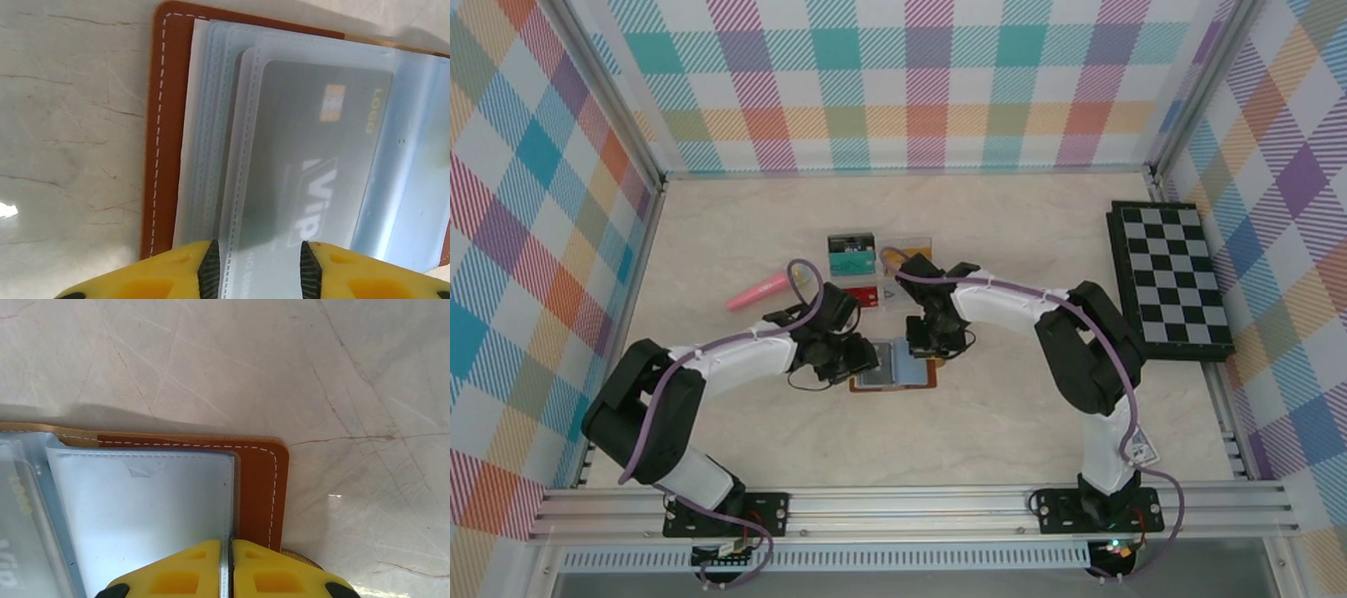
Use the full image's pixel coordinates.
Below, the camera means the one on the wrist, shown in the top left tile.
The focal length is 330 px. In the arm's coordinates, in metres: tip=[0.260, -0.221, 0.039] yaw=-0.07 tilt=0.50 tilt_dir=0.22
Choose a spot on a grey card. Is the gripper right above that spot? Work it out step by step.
Grey card: at (317, 159)
Going straight down, the gripper lands at: (248, 244)
Error right in the image ≈ 0.025 m
Error up in the image ≈ 0.023 m
Image right, in the arm's axes = (cos(yaw), sin(yaw)) = (cos(-0.07), sin(-0.07)) = (0.998, -0.070)
Image up, in the arm's axes = (-sin(yaw), cos(yaw)) = (0.070, 0.998)
Move = error right × image right + error up × image up = 0.025 × (0.998, -0.070) + 0.023 × (0.070, 0.998) = (0.027, 0.021) m
Target = tip + move = (0.260, -0.221) + (0.027, 0.021) = (0.287, -0.200) m
Distance to move = √(0.027² + 0.021²) = 0.034 m
Lined up (within 0.02 m)? 0.034 ≥ 0.02, so no
